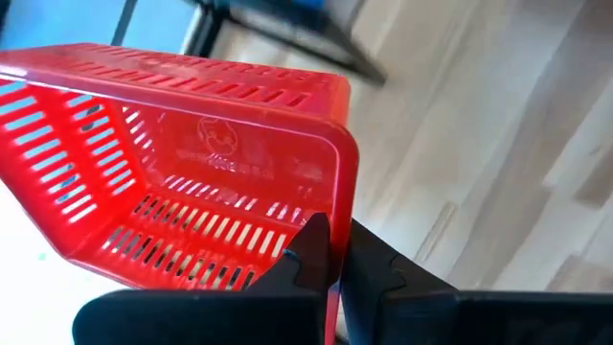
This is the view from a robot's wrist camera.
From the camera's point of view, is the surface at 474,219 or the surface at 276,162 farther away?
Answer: surface at 474,219
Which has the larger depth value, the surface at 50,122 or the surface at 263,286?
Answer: surface at 50,122
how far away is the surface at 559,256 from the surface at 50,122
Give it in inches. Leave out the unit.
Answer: 14.4
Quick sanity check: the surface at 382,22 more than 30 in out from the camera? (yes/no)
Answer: no
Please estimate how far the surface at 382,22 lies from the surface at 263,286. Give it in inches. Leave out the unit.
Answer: 12.1
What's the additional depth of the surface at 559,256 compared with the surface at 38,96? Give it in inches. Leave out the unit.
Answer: 4.4
